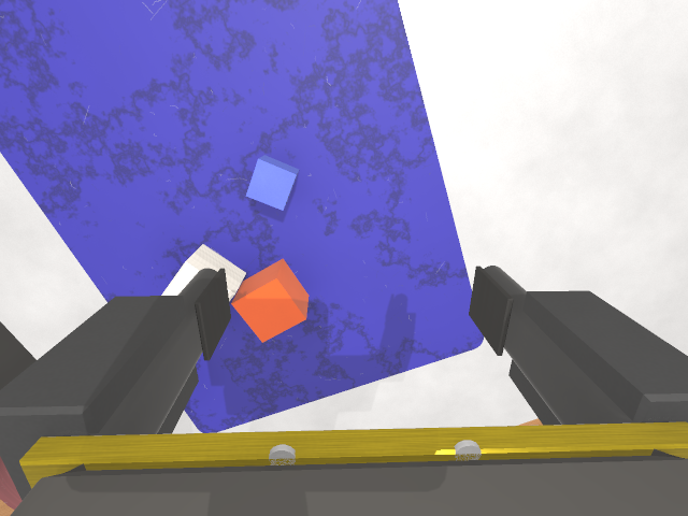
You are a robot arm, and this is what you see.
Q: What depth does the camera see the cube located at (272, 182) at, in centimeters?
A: around 21.1 centimeters
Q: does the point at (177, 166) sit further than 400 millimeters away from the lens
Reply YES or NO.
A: NO
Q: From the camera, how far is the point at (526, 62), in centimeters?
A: around 21.6 centimeters
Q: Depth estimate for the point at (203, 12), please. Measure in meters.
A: around 0.198 meters
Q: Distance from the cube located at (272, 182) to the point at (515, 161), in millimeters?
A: around 163 millimeters
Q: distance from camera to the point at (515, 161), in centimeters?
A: around 23.7 centimeters
